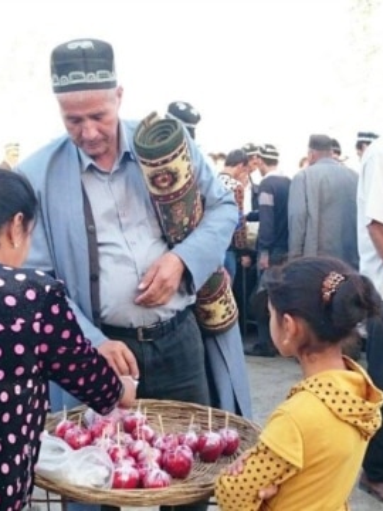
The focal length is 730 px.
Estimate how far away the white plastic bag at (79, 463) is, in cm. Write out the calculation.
Opposite edges: (39, 453), (112, 474)
True size: about 21.0 cm
Size in pixels = sqrt((112 - 39)^2 + (474 - 453)^2) = 76 px
Depth = focal length * true size / size in pixels = 730 * 21.0 / 76 = 201.7 cm
